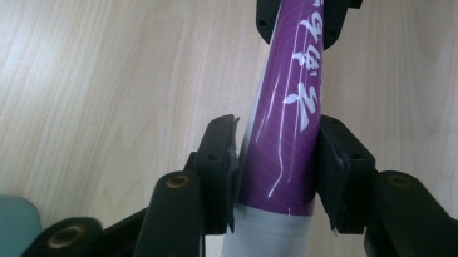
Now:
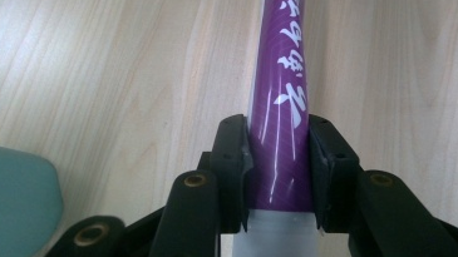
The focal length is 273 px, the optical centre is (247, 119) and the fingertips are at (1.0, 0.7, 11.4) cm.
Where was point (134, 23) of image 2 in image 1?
[115, 49]
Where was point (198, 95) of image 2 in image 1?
[184, 127]
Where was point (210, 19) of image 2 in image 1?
[194, 43]
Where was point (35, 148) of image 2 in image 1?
[16, 189]
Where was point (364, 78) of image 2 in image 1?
[360, 103]
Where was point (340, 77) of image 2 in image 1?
[335, 102]
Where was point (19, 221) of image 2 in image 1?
out of view
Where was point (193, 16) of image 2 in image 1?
[177, 41]
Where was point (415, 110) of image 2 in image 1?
[417, 137]
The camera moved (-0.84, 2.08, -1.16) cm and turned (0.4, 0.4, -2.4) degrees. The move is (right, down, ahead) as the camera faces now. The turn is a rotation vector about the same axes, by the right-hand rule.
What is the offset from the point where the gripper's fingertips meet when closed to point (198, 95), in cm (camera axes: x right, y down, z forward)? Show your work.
Match in image 1: (184, 127)
Lens distortion: small
Corrected for the turn = (184, 127) rotated by (-0.4, -0.4, 2.4) degrees = (182, 126)
Disparity in y = 126 − 95 = 31 px
Pixels from centre = 126 − 119 = 7 px
Depth = (focal length × move down − pixels from centre × move ahead) ÷ disparity = (273 × 2.08 − 7 × (-1.16)) ÷ 31 = (567.84 − (-8.12)) ÷ 31 = 575.96 ÷ 31 = 18.6 cm
Right of the camera = (x − centre x) × depth ÷ focal length = (198 − 247) × 18.6 ÷ 273 = -3.3 cm
Down from the camera = (y − centre y) × depth ÷ focal length = (95 − 119) × 18.6 ÷ 273 = -1.6 cm
From the fingertips = (right, down, depth) − fingertips = (-3.3, -1.6, 18.6) − (1.0, 0.7, 11.4) = (-4.3, -2.3, 7.2) cm
Between the fingers? no
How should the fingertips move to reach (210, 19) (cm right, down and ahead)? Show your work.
Match in image 1: (194, 43)
Lens distortion: small
Corrected for the turn = (194, 43) rotated by (-0.4, -0.4, 2.4) degrees = (195, 43)
Disparity in y = 43 − 19 = 24 px
Pixels from centre = 43 − 119 = -76 px
Depth = (focal length × move down − pixels from centre × move ahead) ÷ disparity = (273 × 2.08 − (-76) × (-1.16)) ÷ 24 = (567.84 − 88.16) ÷ 24 = 479.68 ÷ 24 = 20.0 cm
Right of the camera = (x − centre x) × depth ÷ focal length = (210 − 247) × 20.0 ÷ 273 = -2.7 cm
Down from the camera = (y − centre y) × depth ÷ focal length = (19 − 119) × 20.0 ÷ 273 = -7.3 cm
From the fingertips = (right, down, depth) − fingertips = (-2.7, -7.3, 20.0) − (1.0, 0.7, 11.4) = (-3.7, -8.0, 8.6) cm
Between the fingers? no
